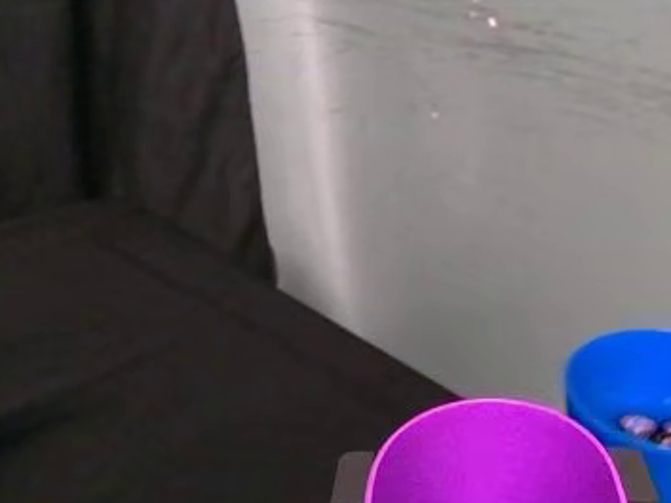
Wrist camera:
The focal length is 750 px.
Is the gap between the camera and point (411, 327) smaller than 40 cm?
No
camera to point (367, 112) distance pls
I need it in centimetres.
93.5 cm from the camera.
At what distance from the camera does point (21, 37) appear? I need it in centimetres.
About 76.5 cm from the camera.
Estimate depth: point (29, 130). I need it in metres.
Estimated at 0.798 m.
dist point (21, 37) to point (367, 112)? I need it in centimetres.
It comes to 38.4 cm.
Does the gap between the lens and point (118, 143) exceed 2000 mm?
No
